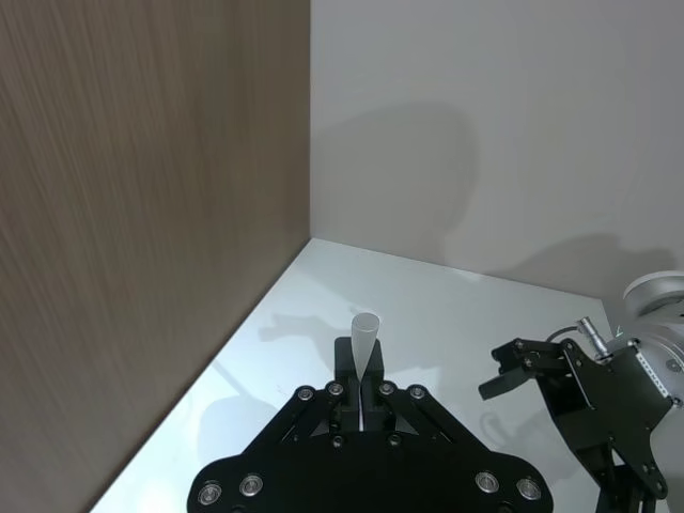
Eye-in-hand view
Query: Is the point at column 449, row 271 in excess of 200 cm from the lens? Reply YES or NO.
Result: NO.
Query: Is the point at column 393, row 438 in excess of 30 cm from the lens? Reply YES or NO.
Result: NO.
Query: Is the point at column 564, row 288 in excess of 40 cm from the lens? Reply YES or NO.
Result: YES.
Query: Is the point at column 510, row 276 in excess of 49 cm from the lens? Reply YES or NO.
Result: YES.
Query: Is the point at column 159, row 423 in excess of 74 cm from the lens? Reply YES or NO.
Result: NO.
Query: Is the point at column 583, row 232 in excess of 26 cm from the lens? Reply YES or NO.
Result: YES.
